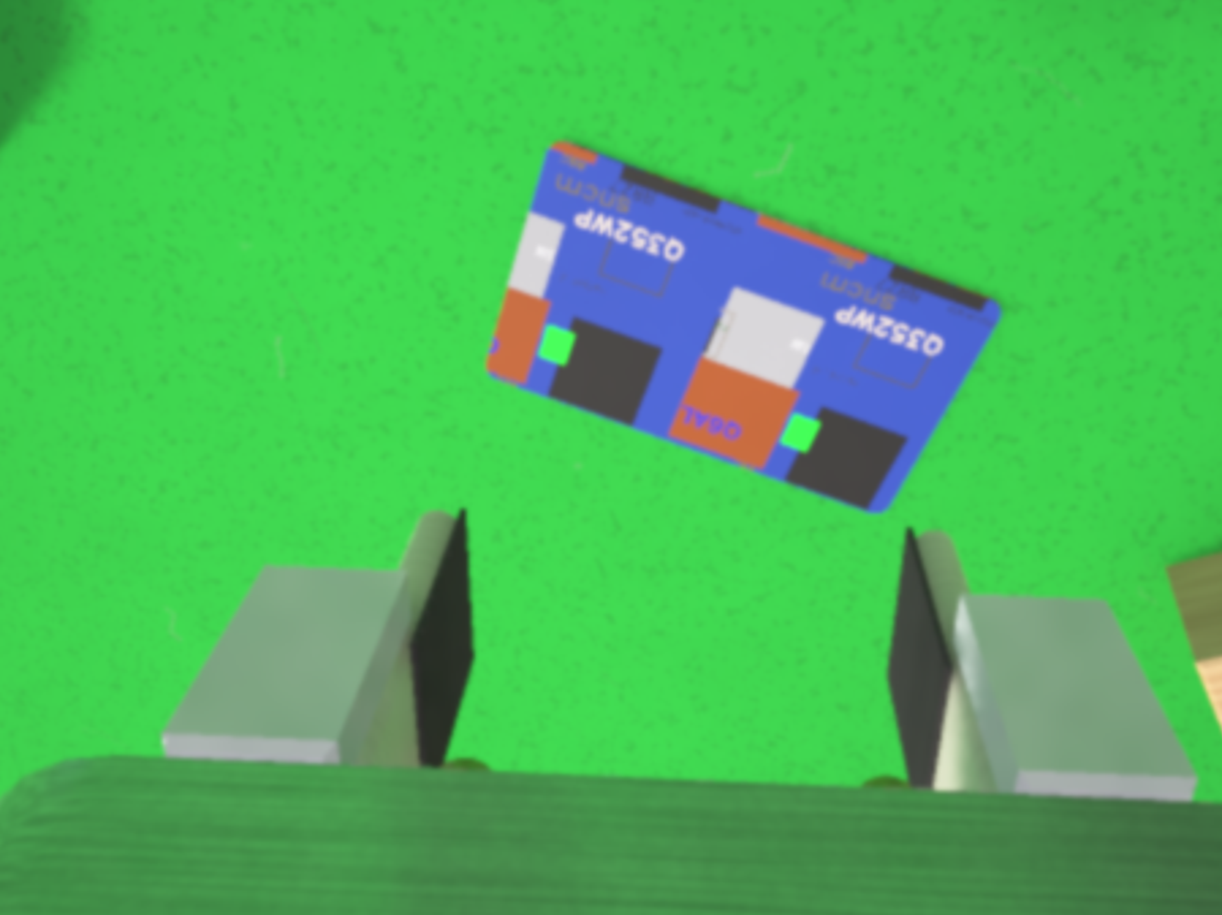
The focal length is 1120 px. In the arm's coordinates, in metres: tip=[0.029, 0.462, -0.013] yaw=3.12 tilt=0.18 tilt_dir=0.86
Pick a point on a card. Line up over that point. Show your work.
Card: pixel (731, 329)
Spot straight below the gripper: (737, 313)
Offset right in the picture ≈ -0.001 m
Offset up in the picture ≈ -0.003 m
Picture right, in the arm's axes = (cos(yaw), sin(yaw)) = (cos(3.12), sin(3.12)) = (-1.000, 0.022)
Picture up, in the arm's axes = (-sin(yaw), cos(yaw)) = (-0.022, -1.000)
Move = offset right × picture right + offset up × picture up = -0.001 × (-1.000, 0.022) + (-0.003) × (-0.022, -1.000) = (0.001, 0.003) m
New position = tip + move = (0.029, 0.462) + (0.001, 0.003) = (0.030, 0.465) m
Length of the move = √(0.001² + 0.003²) = 0.003 m
Lined up already (within 0.02 m)? 0.003 < 0.02, so yes
